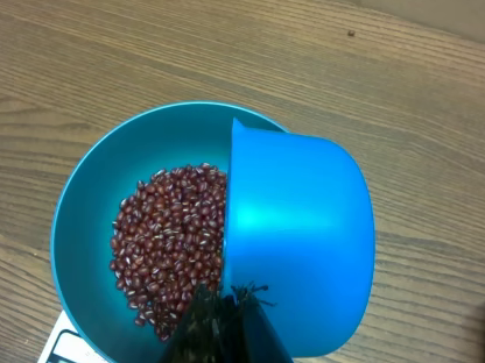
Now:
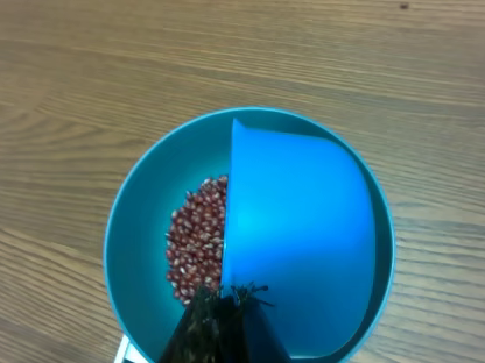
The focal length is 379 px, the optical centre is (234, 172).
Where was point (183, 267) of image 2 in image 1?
[129, 257]
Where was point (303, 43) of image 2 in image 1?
[259, 52]
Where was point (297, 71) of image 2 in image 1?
[252, 78]
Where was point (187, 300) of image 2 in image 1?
[130, 292]
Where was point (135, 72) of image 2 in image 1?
[85, 54]
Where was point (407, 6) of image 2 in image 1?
[354, 34]
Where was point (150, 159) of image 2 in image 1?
[109, 142]
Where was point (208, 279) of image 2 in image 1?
[155, 270]
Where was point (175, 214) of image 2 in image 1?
[124, 203]
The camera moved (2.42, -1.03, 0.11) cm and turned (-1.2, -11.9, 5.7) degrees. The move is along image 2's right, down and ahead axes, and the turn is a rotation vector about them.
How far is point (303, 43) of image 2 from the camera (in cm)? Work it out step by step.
In image 1: (259, 52)
Lens distortion: small
With the camera's turn undone = (259, 52) rotated by (1.2, 11.9, -5.7) degrees = (327, 33)
Disparity in x = 327 - 303 = 24 px
Pixels from centre = 327 - 234 = 93 px
Depth = (focal length * move right - pixels from centre * move ahead) / disparity = (379 * 2.42 - 93 * 0.11) / 24 = (917.18 - 10.23) / 24 = 906.95 / 24 = 37.8 cm
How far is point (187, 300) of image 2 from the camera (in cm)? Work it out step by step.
In image 1: (130, 292)
Lens distortion: small
With the camera's turn undone = (130, 292) rotated by (1.2, 11.9, -5.7) degrees = (223, 285)
Disparity in x = 223 - 187 = 36 px
Pixels from centre = 223 - 234 = -11 px
Depth = (focal length * move right - pixels from centre * move ahead) / disparity = (379 * 2.42 - (-11) * 0.11) / 36 = (917.18 - (-1.21)) / 36 = 918.39 / 36 = 25.5 cm
